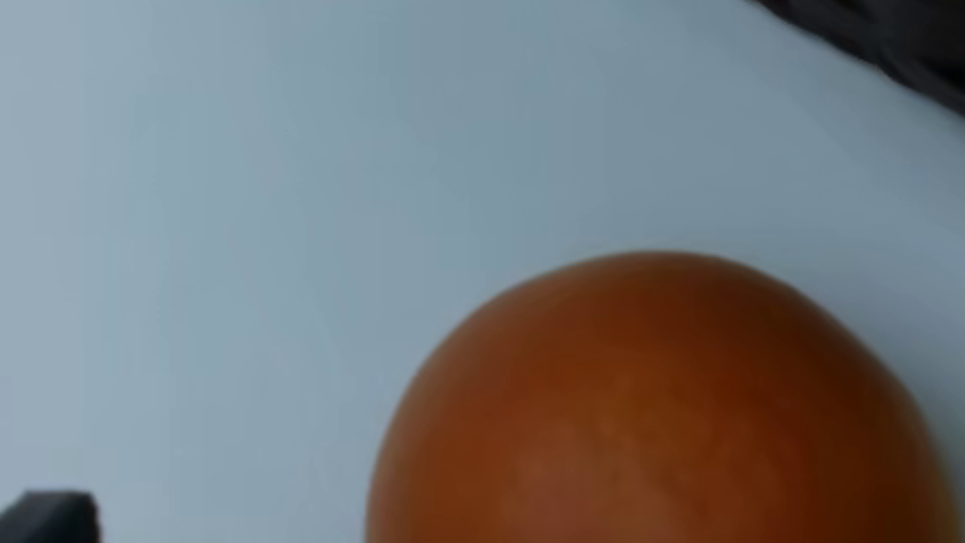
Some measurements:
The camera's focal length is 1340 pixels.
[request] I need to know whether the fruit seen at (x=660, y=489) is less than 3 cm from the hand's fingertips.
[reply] Yep.
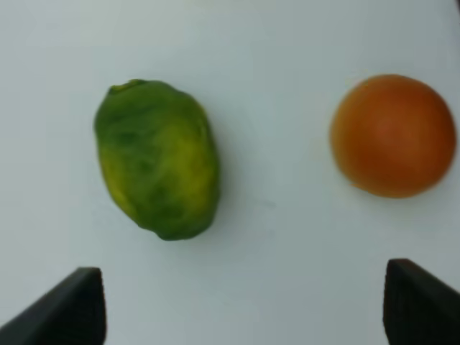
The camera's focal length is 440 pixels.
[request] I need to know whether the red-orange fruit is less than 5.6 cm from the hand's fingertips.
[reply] Nope.
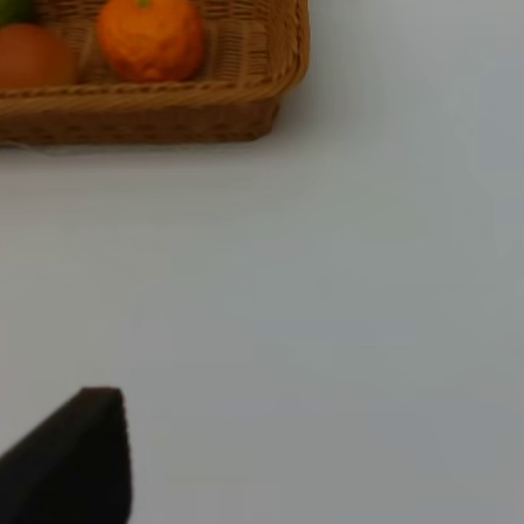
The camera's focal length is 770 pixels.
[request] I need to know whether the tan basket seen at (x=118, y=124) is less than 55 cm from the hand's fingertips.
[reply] Yep.
